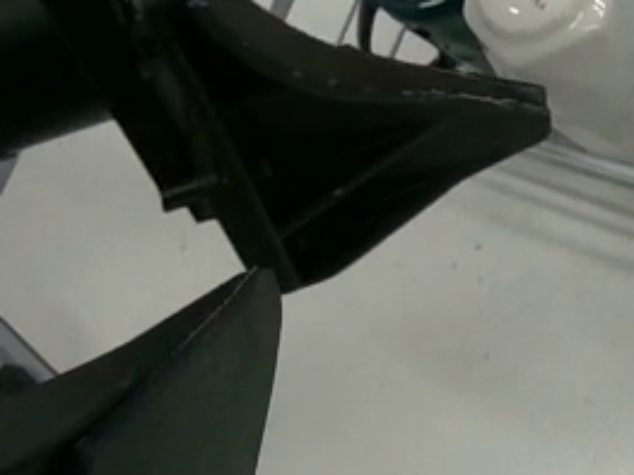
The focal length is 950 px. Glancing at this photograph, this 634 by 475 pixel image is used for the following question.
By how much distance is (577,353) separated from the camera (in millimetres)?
388

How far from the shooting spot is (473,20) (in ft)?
0.963

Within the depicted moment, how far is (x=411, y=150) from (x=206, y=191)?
2.01 inches

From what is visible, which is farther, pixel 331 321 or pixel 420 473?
pixel 331 321

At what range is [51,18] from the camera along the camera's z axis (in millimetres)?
201

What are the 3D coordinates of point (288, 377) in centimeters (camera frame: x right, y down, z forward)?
(-1.3, 7.2, 51.3)

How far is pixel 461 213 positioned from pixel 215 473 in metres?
0.341

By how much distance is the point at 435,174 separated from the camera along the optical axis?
0.239 m

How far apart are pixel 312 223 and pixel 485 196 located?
230 millimetres

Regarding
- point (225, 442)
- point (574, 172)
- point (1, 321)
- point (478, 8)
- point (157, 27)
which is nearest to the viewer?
point (225, 442)

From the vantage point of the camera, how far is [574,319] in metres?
0.394

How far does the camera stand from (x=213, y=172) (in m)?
0.203

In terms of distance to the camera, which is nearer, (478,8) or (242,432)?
(242,432)

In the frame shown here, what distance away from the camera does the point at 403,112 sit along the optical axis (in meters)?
0.216

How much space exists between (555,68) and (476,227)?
17.8cm

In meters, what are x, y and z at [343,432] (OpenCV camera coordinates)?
(0.014, 0.094, 0.474)

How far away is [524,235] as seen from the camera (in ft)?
1.393

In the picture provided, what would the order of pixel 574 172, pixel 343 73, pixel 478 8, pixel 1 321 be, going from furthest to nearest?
pixel 1 321 → pixel 574 172 → pixel 478 8 → pixel 343 73

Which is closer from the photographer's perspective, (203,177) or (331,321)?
(203,177)

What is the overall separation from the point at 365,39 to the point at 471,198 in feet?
0.323

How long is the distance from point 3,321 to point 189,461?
67.1 cm

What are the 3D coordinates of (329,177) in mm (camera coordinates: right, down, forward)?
(3, -14, 226)

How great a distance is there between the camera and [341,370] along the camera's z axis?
0.487m
